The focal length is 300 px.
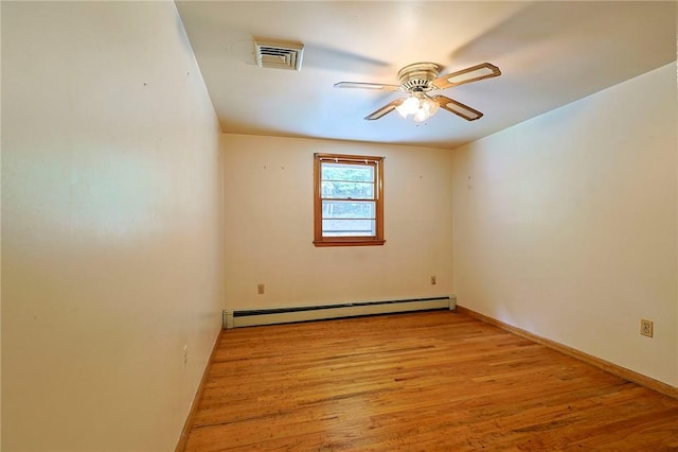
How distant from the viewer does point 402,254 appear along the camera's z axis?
4164 millimetres

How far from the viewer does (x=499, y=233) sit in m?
3.53

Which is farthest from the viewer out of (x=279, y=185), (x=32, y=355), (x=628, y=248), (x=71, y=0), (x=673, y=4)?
(x=279, y=185)

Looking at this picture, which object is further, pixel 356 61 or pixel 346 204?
pixel 346 204

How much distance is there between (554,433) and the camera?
1714 mm

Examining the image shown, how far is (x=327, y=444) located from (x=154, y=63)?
1.98 m

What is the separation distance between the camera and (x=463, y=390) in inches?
84.8

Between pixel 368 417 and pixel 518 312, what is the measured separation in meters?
2.27

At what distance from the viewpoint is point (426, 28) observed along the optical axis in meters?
1.65

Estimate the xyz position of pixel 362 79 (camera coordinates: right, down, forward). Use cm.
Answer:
(17, -107, 221)

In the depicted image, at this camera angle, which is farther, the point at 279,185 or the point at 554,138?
the point at 279,185

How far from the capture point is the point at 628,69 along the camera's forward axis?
2.12m

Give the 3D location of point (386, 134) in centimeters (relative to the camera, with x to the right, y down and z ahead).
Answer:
(56, -109, 361)

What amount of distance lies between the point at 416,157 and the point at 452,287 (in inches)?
74.9

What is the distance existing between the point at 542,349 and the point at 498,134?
2.32 m

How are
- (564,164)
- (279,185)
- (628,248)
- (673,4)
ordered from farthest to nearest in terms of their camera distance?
(279,185) → (564,164) → (628,248) → (673,4)

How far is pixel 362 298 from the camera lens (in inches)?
157

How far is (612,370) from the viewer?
239cm

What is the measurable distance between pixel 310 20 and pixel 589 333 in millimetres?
3170

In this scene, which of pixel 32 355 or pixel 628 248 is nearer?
pixel 32 355

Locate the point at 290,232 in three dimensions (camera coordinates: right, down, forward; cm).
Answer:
(-60, 9, 377)

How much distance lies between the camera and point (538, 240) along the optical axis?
3.03 metres

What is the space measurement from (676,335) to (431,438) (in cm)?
184
